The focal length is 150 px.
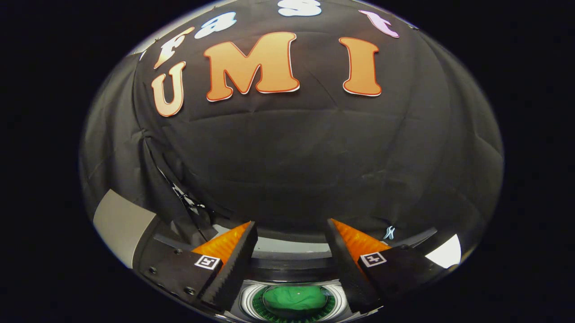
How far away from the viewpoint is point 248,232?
125mm

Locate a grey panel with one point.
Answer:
(121, 224)

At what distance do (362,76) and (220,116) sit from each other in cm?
60.7

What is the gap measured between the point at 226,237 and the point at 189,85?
0.725 metres

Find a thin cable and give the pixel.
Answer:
[182, 198]

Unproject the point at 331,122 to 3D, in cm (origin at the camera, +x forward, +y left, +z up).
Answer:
(52.9, -15.5, 19.9)

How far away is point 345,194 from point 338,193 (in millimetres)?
45

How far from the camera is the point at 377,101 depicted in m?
0.452

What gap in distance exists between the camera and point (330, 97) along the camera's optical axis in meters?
0.471

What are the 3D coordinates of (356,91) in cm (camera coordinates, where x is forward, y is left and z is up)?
(44.3, -24.5, 33.0)

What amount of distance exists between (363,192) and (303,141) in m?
0.449

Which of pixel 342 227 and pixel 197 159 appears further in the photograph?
pixel 197 159

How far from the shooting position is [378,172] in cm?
64.1

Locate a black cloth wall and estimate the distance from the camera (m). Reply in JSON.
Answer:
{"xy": [292, 157], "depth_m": 0.632}

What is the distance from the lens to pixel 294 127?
55.5cm

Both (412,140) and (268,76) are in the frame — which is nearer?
(268,76)

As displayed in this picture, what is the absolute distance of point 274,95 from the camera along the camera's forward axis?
0.485 m

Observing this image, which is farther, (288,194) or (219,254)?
(288,194)

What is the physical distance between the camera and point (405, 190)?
66.3 cm

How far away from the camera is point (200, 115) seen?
540 millimetres
